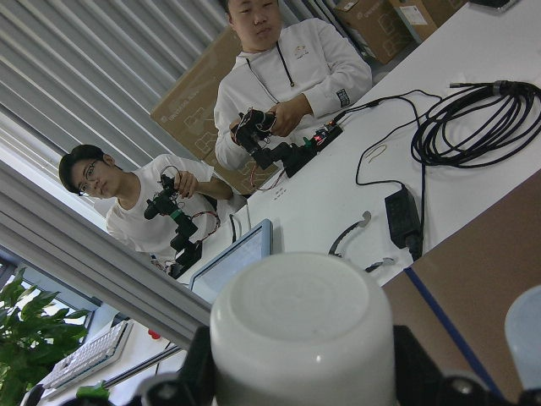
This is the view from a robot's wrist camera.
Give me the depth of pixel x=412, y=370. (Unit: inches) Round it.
About 5 inches.

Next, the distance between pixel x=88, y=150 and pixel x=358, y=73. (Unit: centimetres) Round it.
I'd say 102 centimetres.

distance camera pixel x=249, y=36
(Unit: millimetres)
It's roughly 1312 millimetres from the lens.

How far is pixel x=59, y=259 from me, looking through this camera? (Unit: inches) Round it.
Around 16 inches.

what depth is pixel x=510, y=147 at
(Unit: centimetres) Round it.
It's 63 centimetres away.

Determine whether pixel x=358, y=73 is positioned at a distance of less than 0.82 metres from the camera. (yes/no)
No.

